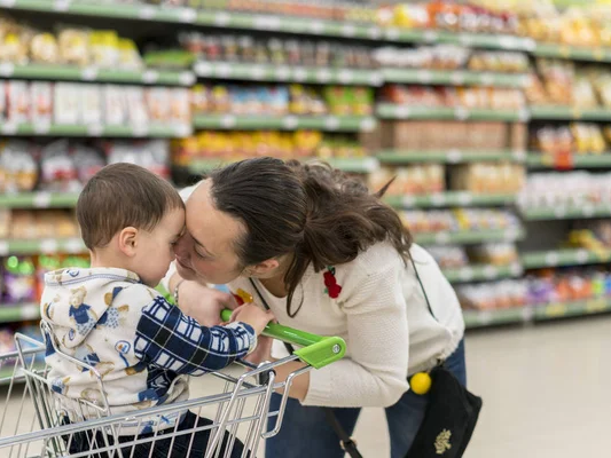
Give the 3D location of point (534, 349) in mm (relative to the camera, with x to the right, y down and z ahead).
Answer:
(1451, 765, 5111)

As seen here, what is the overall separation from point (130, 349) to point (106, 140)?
328 cm

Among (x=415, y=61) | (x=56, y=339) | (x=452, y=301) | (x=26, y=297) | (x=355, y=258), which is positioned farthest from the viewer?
(x=415, y=61)

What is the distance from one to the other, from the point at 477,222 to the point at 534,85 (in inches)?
45.1

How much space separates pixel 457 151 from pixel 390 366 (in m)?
3.95

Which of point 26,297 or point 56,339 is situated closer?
point 56,339

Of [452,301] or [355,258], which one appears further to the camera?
[452,301]

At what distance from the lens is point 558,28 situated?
583cm

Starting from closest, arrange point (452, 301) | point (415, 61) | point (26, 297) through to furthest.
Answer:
point (452, 301) < point (26, 297) < point (415, 61)

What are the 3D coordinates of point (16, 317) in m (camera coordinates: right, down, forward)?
(-1.44, 0.44, 4.01)

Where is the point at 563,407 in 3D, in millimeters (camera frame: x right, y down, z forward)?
(1253, 866, 3924)

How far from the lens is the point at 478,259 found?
5786 millimetres

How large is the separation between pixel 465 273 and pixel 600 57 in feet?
6.62

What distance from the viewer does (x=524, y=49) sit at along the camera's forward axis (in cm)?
570

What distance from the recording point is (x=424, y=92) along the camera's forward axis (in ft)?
17.7

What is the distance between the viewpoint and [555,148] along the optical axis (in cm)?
595

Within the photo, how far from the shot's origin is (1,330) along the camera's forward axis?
4.19 metres

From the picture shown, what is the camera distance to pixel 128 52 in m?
4.34

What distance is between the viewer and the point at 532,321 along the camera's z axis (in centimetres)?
602

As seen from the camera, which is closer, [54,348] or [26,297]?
[54,348]

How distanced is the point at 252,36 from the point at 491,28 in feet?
5.57

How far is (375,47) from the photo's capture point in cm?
554

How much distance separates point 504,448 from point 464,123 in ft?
9.03
